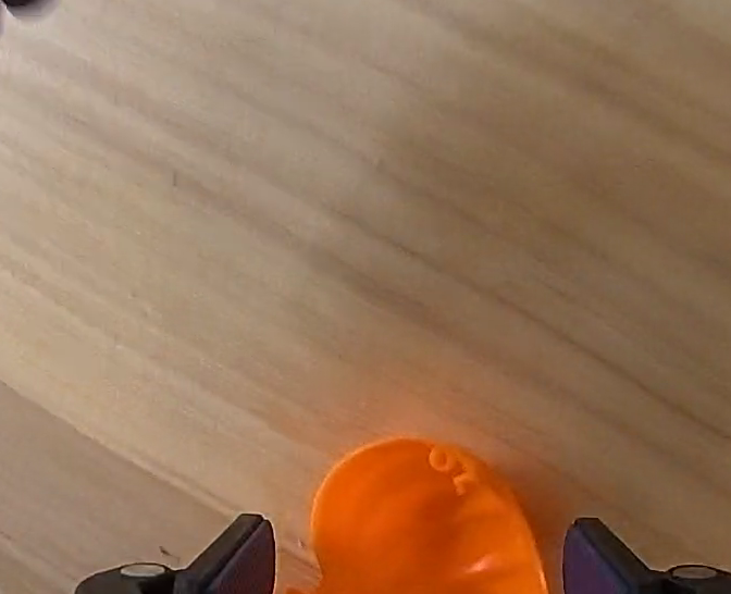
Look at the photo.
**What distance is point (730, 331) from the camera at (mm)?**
roughly 151 mm

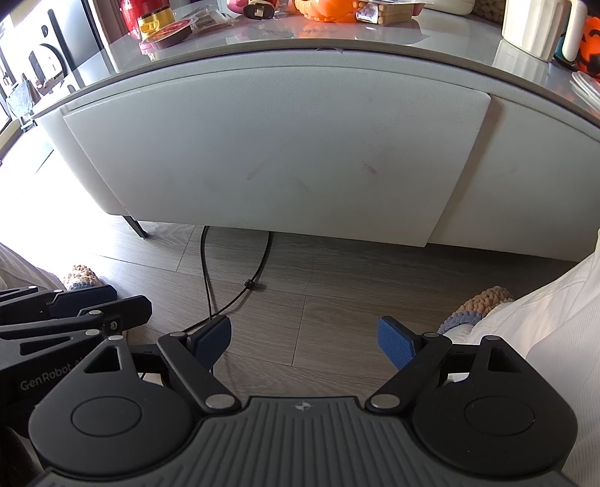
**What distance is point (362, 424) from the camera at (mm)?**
roughly 50 mm

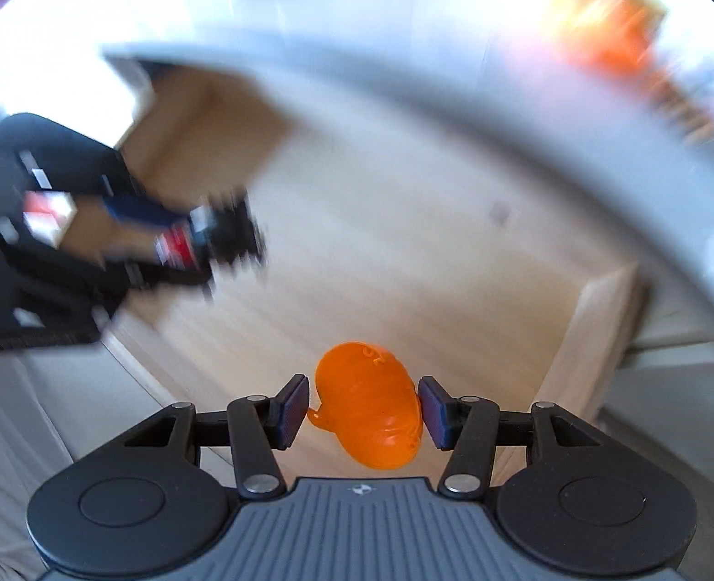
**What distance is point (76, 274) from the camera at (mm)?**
roughly 101 mm

